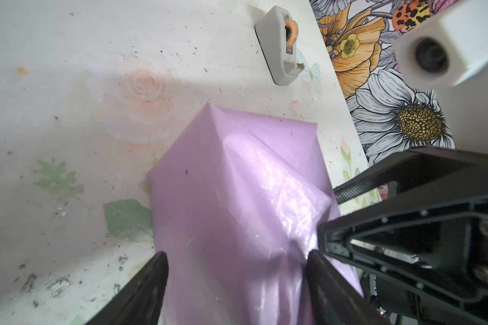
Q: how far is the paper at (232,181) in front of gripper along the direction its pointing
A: 0.7 cm
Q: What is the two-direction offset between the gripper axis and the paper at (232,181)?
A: 0.2 cm left, 4.2 cm up
